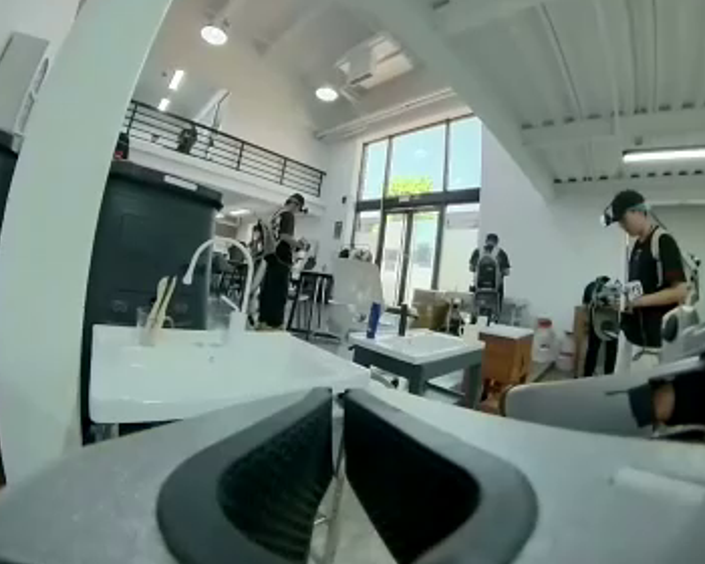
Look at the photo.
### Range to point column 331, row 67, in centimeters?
Looks like 560.9 cm.

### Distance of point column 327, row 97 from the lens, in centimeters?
Depth: 589.2 cm.

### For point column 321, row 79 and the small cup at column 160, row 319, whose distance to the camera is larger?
I think point column 321, row 79.

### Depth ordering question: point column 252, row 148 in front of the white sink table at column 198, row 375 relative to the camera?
No.

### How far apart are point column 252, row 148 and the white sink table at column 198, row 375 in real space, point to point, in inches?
Roughly 250.5 in in a straight line.

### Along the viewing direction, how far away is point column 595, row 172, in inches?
Somewhere near 141.2 in.

